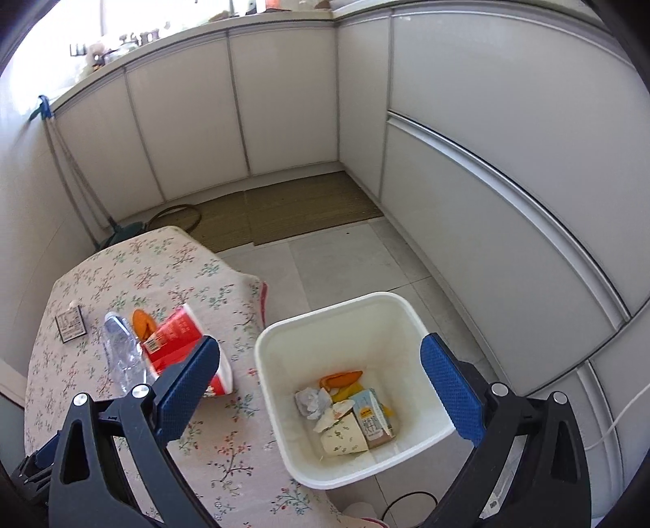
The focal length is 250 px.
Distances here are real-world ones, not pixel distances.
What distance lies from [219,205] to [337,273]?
24.91 inches

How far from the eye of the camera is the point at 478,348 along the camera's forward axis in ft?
1.759

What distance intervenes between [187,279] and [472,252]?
0.562m

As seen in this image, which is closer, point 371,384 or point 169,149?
point 371,384

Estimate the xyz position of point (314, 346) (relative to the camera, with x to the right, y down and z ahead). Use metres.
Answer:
(-0.009, 0.118, 0.372)

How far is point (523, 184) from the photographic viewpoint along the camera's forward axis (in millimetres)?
286

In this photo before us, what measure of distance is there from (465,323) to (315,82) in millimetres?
979

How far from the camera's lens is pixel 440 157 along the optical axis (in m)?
0.463

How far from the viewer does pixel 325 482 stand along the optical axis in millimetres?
191

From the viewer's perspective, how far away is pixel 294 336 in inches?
13.36

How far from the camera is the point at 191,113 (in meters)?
0.709

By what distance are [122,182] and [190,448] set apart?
1048mm

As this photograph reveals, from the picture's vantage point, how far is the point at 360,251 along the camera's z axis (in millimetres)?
788

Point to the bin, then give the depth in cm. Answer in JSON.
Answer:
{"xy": [354, 313], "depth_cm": 35.4}

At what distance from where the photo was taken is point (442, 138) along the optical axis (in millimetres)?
430

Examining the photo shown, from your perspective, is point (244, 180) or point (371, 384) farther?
point (244, 180)

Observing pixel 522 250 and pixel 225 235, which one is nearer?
pixel 522 250

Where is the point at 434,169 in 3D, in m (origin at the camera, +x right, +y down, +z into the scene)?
(0.261, -0.228, 0.500)
